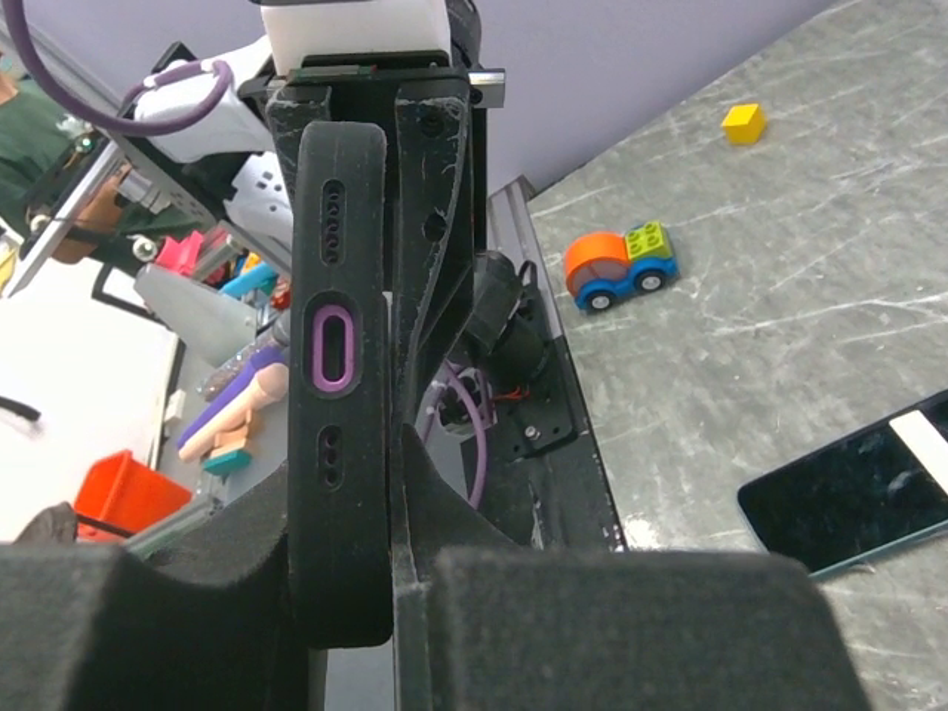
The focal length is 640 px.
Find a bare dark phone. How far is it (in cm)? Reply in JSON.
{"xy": [904, 482], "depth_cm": 37.1}
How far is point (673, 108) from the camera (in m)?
0.699
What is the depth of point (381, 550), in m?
0.076
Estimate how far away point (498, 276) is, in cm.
53.0
